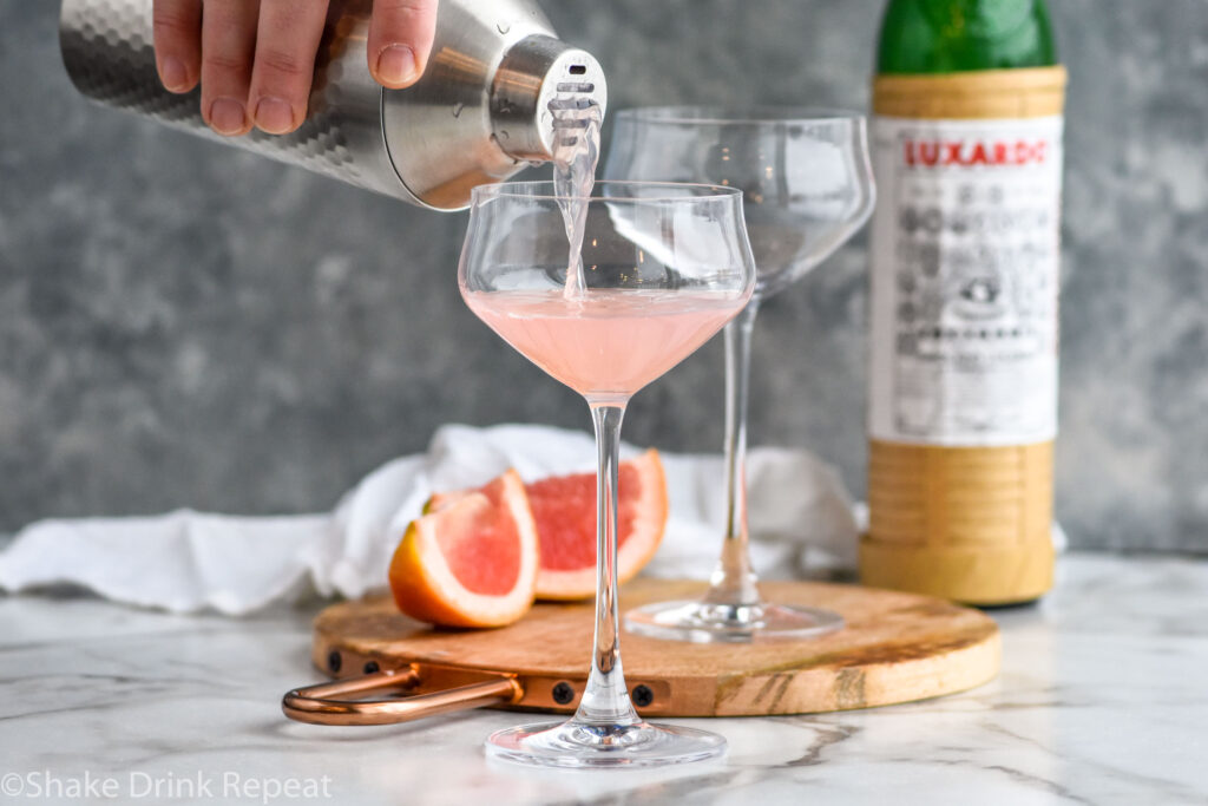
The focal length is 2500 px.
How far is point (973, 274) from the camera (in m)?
1.024
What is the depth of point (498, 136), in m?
0.830
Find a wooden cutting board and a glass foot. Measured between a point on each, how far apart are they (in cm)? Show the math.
Wooden cutting board: pixel (657, 667), depth ≈ 86.7 cm
Glass foot: pixel (603, 745), depth ≈ 79.1 cm
Offset across the image ≈ 2.5 cm
Depth offset = 86.7 - 79.1 = 7.6 cm
Distance = sqrt(offset across the image^2 + depth offset^2) = sqrt(2.5^2 + 7.6^2) = 8.0 cm
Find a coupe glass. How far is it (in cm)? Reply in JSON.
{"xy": [608, 361], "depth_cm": 78.4}
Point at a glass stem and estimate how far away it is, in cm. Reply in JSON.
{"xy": [606, 607], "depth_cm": 79.3}
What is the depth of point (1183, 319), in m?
1.183
